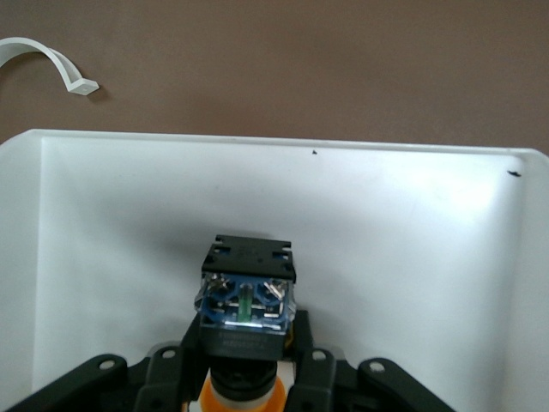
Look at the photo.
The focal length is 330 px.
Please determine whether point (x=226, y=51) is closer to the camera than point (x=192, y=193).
no
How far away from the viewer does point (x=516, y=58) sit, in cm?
32.9 cm
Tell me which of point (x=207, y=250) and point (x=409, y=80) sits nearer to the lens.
point (x=207, y=250)
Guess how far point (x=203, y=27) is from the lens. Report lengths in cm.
38.0 cm
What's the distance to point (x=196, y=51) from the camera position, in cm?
38.3 cm
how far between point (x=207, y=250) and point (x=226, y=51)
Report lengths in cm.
28.1 cm
